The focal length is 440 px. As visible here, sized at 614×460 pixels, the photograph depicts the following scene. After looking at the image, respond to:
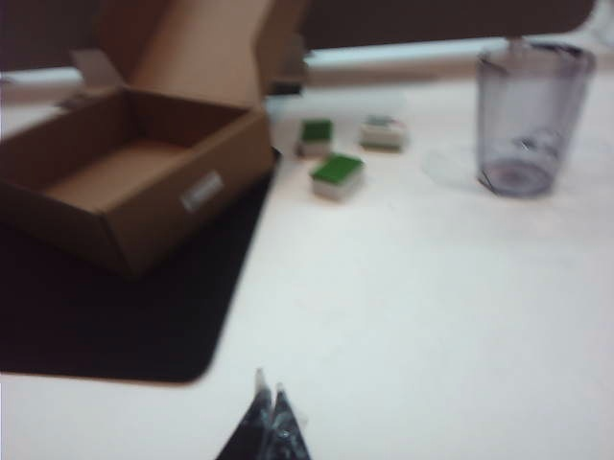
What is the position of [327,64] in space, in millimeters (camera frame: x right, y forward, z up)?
(24, 701, 263)

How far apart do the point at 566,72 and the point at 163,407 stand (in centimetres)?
33.1

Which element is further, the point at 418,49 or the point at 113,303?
the point at 418,49

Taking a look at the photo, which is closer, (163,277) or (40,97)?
(163,277)

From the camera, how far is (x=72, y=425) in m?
0.235

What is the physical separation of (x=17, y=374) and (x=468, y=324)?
0.903ft

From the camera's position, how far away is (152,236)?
0.315 metres

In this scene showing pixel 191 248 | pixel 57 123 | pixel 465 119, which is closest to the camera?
pixel 191 248

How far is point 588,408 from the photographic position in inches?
8.52

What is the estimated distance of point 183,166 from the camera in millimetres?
325

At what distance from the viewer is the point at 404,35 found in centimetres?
66.0

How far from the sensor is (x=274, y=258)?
330 mm

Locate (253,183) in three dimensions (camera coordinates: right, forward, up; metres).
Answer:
(-0.056, 0.413, 0.043)

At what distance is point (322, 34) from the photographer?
67.1 centimetres

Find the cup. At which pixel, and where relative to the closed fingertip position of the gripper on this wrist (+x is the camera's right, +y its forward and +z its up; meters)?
(530, 117), offset (0.167, 0.224, 0.118)

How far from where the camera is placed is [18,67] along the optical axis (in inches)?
29.89

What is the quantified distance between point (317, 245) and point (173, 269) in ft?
0.360

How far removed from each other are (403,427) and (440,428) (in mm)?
18
